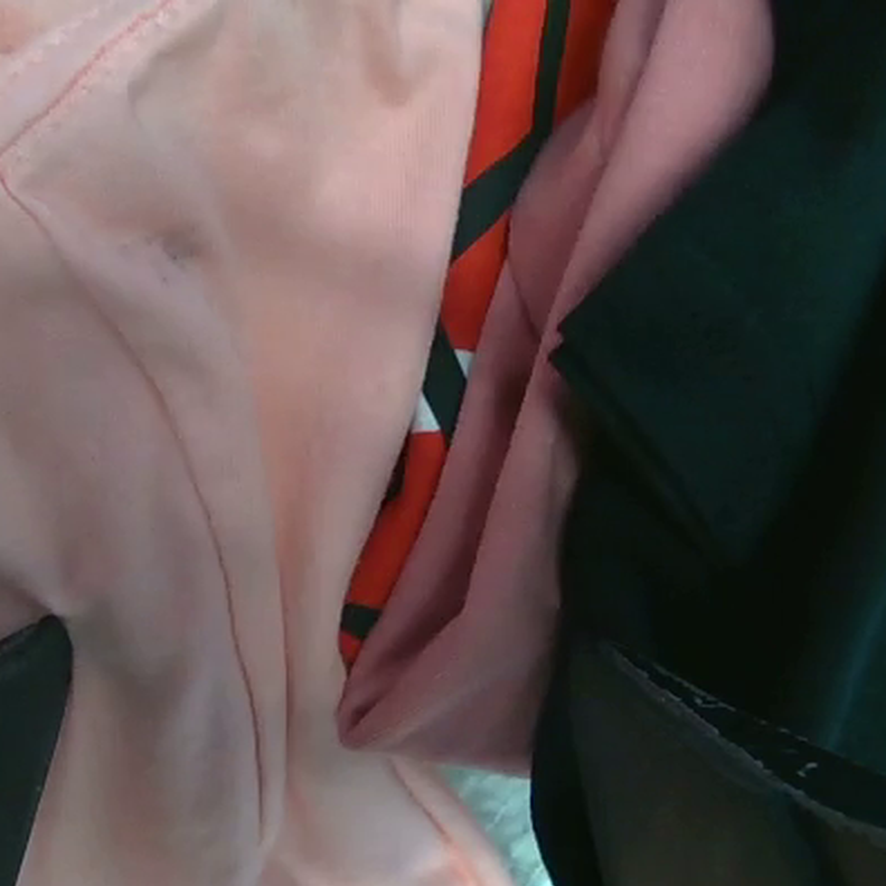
### Sideways distance, fingertips to the pink cloth at (453, 665)?
Right 0.023 m

### i need the depth for the pink cloth at (453, 665)
0.142 m

